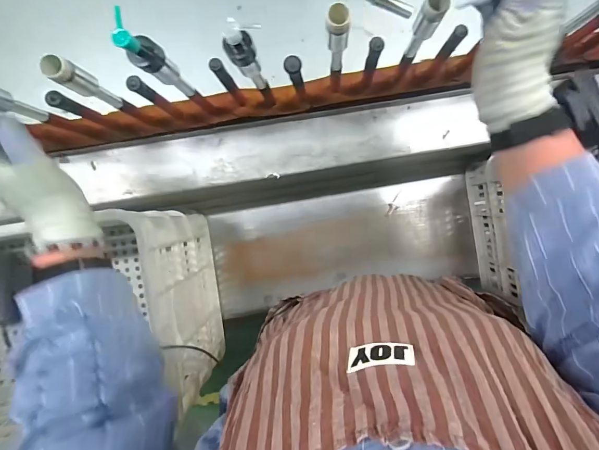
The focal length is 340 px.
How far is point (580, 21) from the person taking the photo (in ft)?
1.302

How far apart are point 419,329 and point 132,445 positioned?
24.6cm

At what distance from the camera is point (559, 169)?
11.05 inches

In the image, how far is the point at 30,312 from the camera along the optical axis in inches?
14.04

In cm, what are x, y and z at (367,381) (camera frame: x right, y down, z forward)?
(4.8, 10.7, 23.4)

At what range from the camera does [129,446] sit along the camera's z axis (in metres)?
0.282

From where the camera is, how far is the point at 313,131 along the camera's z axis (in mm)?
593

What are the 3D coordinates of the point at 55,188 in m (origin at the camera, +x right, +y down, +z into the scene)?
(-0.259, -0.040, 0.385)

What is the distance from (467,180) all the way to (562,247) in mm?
481

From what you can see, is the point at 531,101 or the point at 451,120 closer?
the point at 531,101

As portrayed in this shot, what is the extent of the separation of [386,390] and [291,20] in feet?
1.884

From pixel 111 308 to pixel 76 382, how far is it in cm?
7.3

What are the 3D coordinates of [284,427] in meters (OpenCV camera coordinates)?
(-0.008, 0.126, 0.217)

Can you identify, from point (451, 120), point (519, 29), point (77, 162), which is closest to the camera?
point (519, 29)

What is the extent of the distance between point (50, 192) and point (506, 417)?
0.450 metres

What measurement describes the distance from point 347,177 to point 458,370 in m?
0.696

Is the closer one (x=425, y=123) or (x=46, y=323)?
(x=46, y=323)

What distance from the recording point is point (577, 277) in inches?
10.75

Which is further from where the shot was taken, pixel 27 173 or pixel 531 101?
pixel 27 173

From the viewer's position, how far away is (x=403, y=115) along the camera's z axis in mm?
579

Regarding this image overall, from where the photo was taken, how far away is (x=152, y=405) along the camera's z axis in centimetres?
37.7

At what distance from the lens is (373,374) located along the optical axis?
0.236 meters

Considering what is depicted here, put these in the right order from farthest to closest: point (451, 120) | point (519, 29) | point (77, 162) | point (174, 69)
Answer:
1. point (77, 162)
2. point (451, 120)
3. point (174, 69)
4. point (519, 29)
